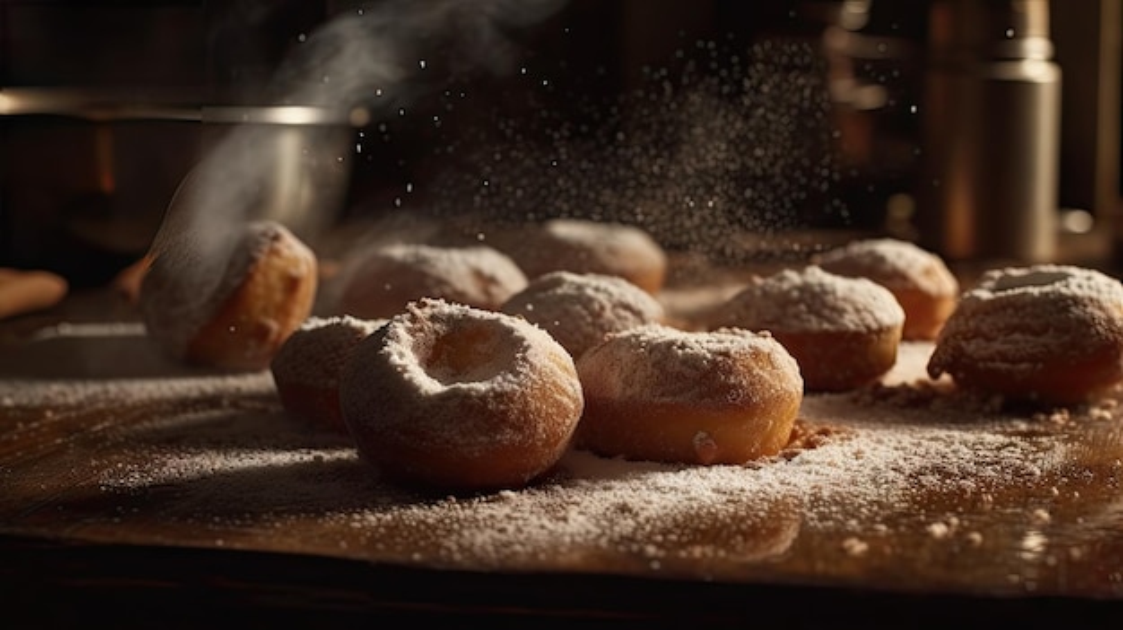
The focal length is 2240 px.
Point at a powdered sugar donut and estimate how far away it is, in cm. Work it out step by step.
Location: (460, 397)
Edges: (339, 388), (582, 408)
Size in pixels = √((582 - 339)² + (408 - 388)²) = 244 px
Real size ≈ 7.4 cm
Depth = focal length · real size / size in pixels = 2240 · 7.4 / 244 = 67.9 cm
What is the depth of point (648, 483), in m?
0.690
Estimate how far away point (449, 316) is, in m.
0.711
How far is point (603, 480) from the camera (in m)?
0.696
